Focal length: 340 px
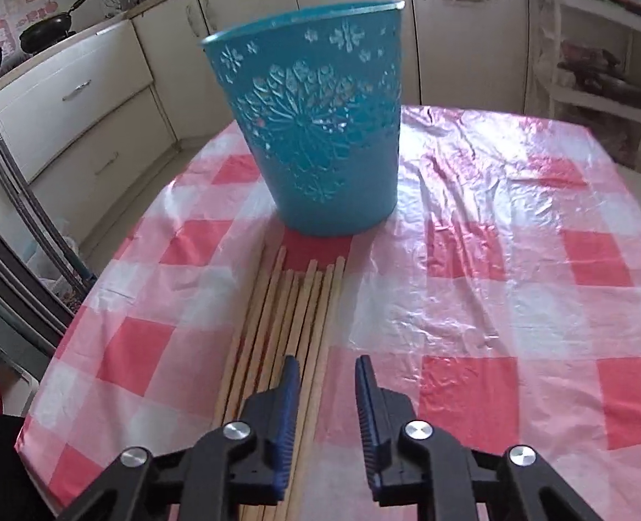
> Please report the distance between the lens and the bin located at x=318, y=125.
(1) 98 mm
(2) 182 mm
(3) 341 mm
2
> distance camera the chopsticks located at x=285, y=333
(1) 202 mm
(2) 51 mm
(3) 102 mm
1
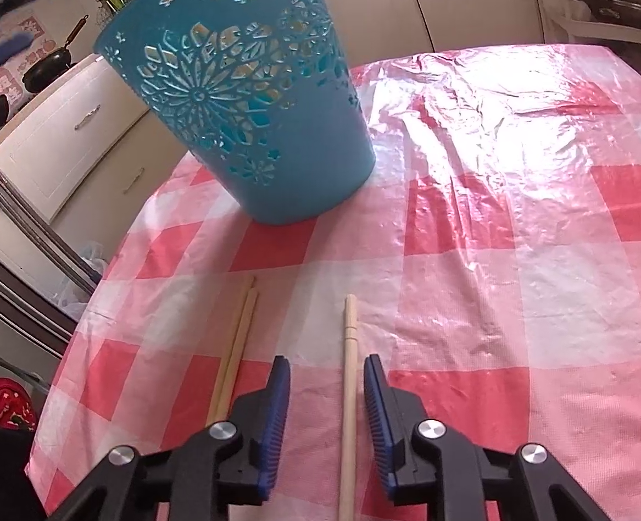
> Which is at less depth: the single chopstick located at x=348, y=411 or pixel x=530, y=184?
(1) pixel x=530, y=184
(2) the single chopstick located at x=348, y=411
2
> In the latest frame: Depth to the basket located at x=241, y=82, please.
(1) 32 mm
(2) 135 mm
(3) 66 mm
2
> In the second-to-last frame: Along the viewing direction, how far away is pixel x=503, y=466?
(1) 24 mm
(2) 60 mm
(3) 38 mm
2
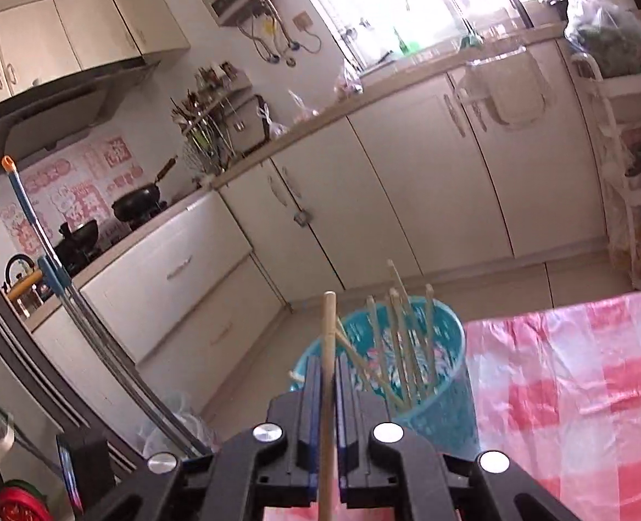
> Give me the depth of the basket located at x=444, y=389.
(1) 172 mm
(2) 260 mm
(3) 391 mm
1
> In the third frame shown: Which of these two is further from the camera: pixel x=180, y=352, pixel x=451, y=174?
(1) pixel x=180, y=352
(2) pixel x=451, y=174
1
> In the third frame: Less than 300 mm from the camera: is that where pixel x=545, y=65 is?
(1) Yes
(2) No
2
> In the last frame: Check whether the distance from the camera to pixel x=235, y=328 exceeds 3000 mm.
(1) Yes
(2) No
2
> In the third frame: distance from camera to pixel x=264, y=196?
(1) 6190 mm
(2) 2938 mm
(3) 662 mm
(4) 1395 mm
4
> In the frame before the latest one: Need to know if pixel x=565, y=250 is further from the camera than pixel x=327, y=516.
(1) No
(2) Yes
2
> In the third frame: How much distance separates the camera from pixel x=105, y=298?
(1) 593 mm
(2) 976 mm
2
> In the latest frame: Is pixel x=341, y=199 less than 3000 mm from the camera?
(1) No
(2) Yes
2
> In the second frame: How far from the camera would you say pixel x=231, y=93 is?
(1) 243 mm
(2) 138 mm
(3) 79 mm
2
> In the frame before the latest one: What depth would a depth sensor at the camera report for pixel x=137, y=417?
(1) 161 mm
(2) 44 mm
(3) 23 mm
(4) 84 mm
1
